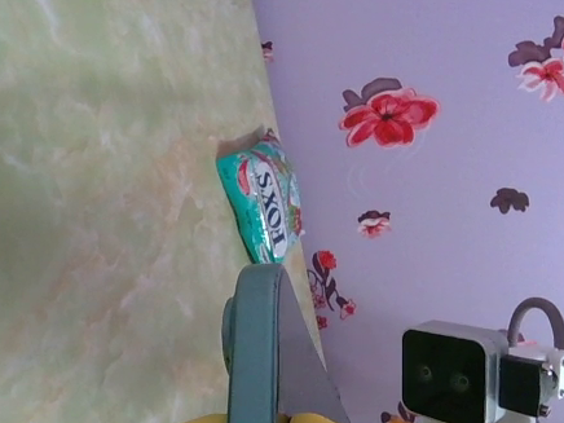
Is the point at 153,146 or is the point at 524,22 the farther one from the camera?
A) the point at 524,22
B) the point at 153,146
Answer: A
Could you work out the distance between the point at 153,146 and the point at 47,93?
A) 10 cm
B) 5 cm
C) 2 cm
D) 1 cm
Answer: A
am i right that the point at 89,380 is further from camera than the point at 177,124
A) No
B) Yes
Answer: A
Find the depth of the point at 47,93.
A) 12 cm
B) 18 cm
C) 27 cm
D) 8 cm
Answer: C
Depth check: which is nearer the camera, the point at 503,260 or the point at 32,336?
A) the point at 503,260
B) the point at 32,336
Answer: B
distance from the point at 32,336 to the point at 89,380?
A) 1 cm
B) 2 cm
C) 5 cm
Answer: C
